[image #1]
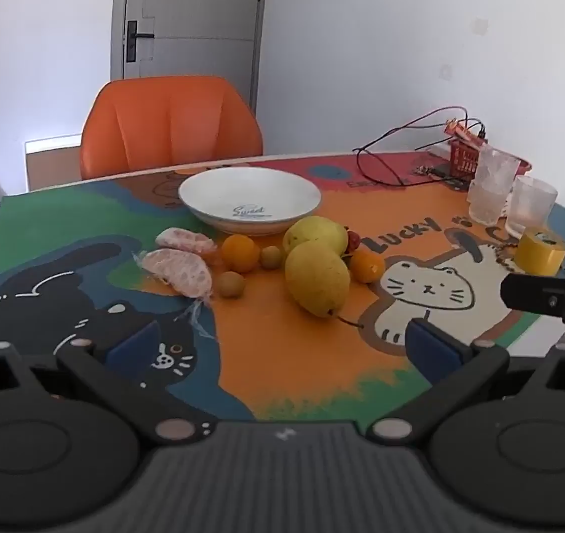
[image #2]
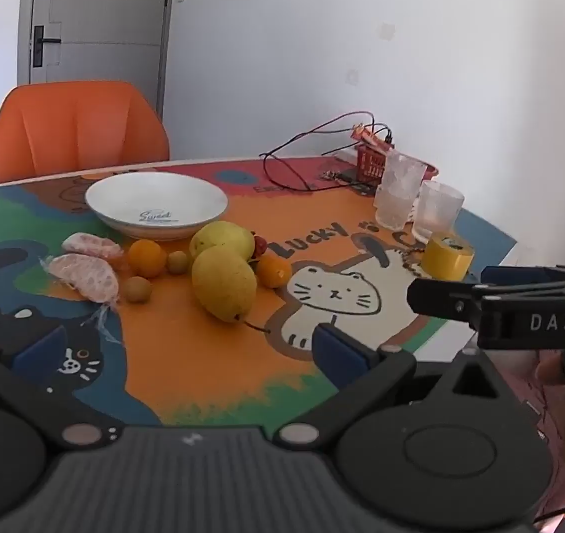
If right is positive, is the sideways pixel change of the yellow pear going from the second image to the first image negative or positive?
Positive
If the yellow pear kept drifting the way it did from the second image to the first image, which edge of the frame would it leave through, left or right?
Right
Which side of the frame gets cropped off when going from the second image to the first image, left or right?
Right
